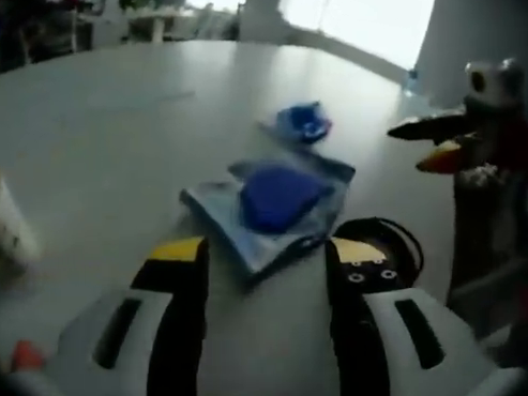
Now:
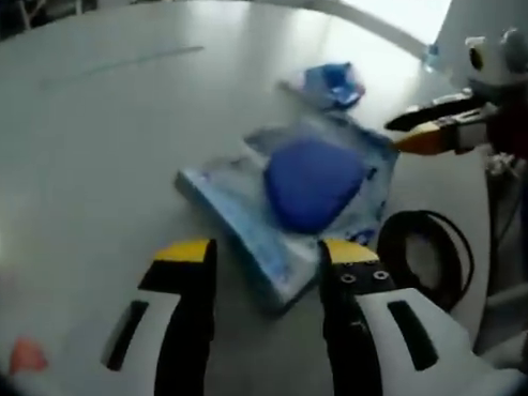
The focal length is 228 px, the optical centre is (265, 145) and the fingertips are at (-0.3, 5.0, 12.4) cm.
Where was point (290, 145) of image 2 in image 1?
[264, 172]
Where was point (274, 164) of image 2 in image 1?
[250, 186]
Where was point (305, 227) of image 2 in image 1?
[272, 229]
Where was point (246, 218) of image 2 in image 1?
[229, 222]
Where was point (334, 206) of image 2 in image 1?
[296, 215]
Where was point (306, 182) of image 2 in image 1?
[273, 198]
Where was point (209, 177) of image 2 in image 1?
[202, 195]
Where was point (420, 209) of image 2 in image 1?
[373, 216]
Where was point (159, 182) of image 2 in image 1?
[162, 200]
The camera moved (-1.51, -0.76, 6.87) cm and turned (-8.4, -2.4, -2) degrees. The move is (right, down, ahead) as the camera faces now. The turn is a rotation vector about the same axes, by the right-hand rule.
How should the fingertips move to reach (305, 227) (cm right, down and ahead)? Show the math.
Match in image 1: (272, 229)
Lens distortion: small
Without the rotation = (272, 229) rotated by (8.4, 2.4, 2) degrees = (279, 193)
Shift in y = 193 - 227 = -34 px
Pixels from centre = 193 - 145 = 48 px
Depth = (focal length · move down - pixels from centre · move ahead) / shift = (228 · (-0.76) - 48 · 6.87) / (-34) = (-173.28 - 329.76) / (-34) = -503.04 / (-34) = 14.8 cm
Right of the camera ≈ 2.8 cm
Down from the camera ≈ 5.7 cm
From the fingertips = (right, down, depth) - fingertips = (2.8, 5.7, 14.8) - (-0.3, 5.0, 12.4) = (3.1, 0.7, 2.4) cm
Between the fingers? no
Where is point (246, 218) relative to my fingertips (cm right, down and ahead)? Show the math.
Match in image 1: (229, 222)
Lens distortion: small
Without the rotation = (229, 222) rotated by (8.4, 2.4, 2) degrees = (238, 185)
Shift in y = 185 - 218 = -33 px
Pixels from centre = 185 - 145 = 40 px
Depth = (focal length · move down - pixels from centre · move ahead) / shift = (228 · (-0.76) - 40 · 6.87) / (-33) = (-173.28 - 274.8) / (-33) = -448.08 / (-33) = 13.6 cm
Right of the camera ≈ -1.1 cm
Down from the camera ≈ 4.6 cm
From the fingertips = (right, down, depth) - fingertips = (-1.1, 4.6, 13.6) - (-0.3, 5.0, 12.4) = (-0.8, -0.4, 1.2) cm
Between the fingers? maybe
